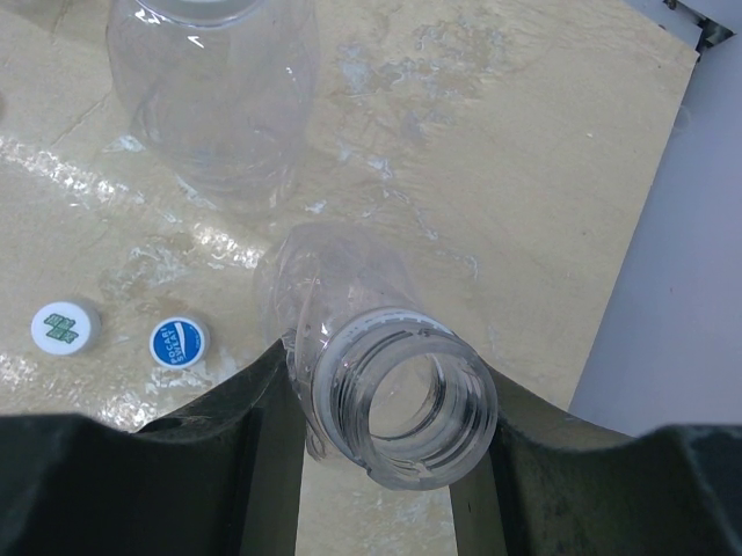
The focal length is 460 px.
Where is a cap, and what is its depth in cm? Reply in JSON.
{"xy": [65, 327], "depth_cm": 24.0}
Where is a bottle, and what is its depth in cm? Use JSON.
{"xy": [369, 323], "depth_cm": 9.7}
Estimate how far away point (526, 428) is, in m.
0.070
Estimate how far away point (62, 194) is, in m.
0.250
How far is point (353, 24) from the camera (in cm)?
28.9
